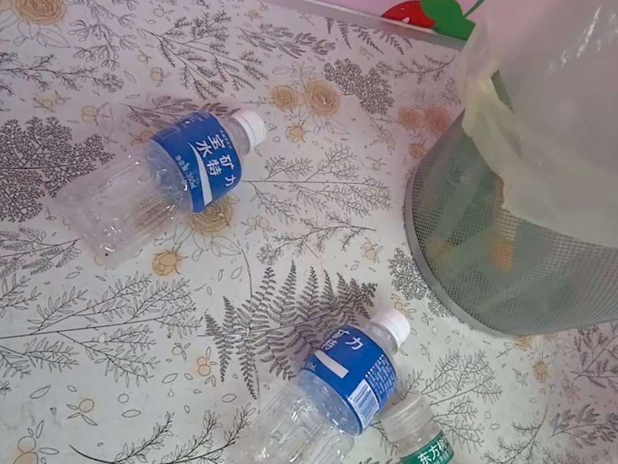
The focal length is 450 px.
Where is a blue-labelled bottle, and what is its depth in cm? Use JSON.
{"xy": [293, 446], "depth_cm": 33.0}
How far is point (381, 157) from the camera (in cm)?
47.5
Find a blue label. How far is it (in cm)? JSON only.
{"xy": [195, 141], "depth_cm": 33.0}
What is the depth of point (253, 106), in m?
0.43
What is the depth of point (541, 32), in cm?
24.1
